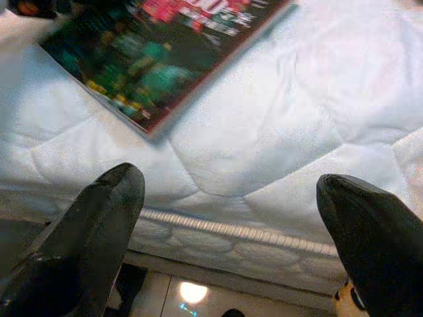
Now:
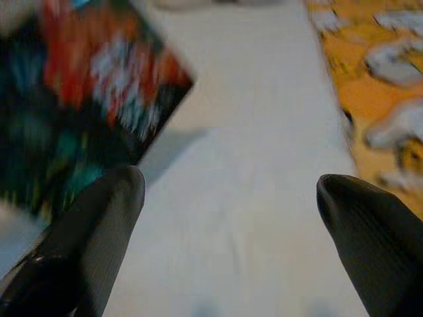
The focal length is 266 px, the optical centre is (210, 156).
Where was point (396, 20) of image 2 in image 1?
out of view
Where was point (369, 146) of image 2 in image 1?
out of view
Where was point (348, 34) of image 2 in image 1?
out of view
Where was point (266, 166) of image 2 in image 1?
out of view
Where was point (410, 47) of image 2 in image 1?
out of view
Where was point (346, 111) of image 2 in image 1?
out of view
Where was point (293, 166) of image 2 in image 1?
out of view
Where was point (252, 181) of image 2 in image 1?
out of view
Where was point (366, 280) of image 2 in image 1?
on the gripper
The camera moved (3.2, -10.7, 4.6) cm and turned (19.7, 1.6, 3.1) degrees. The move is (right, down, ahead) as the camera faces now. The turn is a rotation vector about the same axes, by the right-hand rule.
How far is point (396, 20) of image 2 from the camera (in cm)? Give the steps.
Match in image 1: out of view, so can't triangulate
Estimated depth ≈ 57.9 cm
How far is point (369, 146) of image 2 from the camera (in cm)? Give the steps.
Match in image 1: out of view, so can't triangulate
Estimated depth ≈ 27.1 cm
